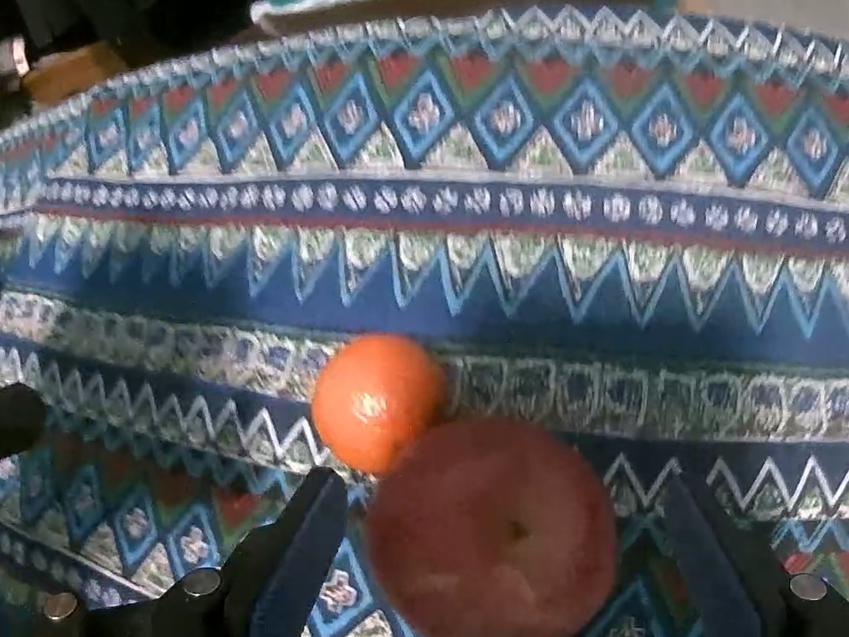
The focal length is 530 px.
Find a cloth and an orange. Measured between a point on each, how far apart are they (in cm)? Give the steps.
Cloth: pixel (774, 263), depth ≈ 19.6 cm
Orange: pixel (380, 395), depth ≈ 16.0 cm
Difference across the image ≈ 15.8 cm
Depth difference = 19.6 − 16.0 = 3.6 cm
Distance = √(difference across the image² + depth difference²) = √(15.8² + 3.6²) = 16.2 cm
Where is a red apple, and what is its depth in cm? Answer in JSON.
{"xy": [489, 530], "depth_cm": 12.5}
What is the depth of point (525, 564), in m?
0.122
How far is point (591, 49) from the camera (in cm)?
21.6
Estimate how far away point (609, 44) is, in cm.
21.5
